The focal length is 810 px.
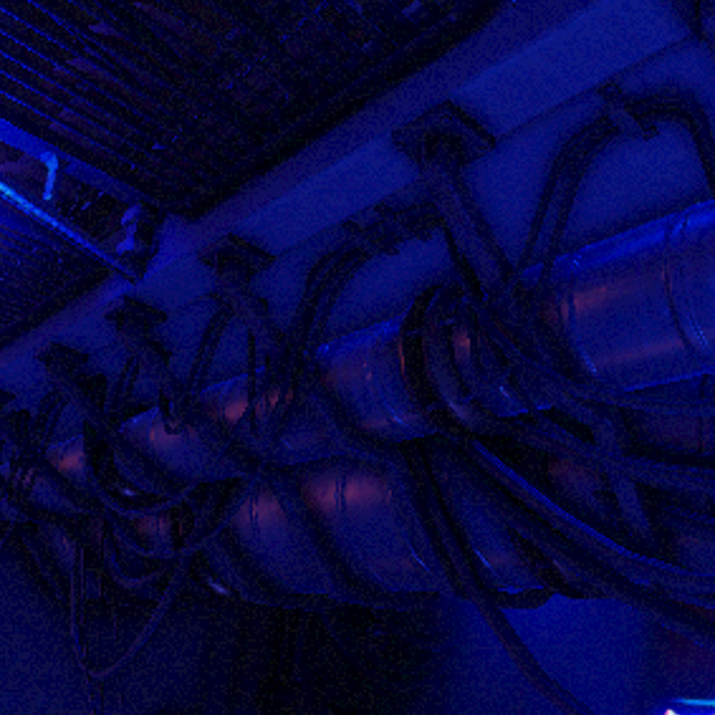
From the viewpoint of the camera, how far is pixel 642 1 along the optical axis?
3.37 meters

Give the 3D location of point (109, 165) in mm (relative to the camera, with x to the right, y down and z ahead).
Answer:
(-1505, -1131, 5793)

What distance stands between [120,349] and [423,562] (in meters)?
3.44

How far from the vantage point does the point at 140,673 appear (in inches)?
532

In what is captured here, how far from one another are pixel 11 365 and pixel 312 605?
3822 mm

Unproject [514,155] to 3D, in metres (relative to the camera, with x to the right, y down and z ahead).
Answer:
(0.85, -1.02, 4.45)

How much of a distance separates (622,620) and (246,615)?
1183 centimetres

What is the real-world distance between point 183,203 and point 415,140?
215 centimetres

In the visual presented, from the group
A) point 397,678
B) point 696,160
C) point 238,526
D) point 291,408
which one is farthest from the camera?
point 397,678

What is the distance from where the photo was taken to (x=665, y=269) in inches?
156

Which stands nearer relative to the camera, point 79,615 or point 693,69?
point 693,69

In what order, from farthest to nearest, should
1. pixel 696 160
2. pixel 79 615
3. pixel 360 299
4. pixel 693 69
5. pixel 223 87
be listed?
pixel 223 87, pixel 79 615, pixel 360 299, pixel 696 160, pixel 693 69

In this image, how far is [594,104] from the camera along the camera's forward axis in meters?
4.01

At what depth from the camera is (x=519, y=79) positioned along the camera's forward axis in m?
3.87

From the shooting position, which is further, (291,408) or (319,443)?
(319,443)

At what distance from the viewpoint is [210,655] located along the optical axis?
46.8 feet

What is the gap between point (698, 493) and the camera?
4253mm

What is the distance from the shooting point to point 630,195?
4.55 m

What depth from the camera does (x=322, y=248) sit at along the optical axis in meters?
5.68

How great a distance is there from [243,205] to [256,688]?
43.7 ft

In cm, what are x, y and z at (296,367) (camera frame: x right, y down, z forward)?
(-38, 11, 570)

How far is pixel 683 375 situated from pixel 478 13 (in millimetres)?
2013
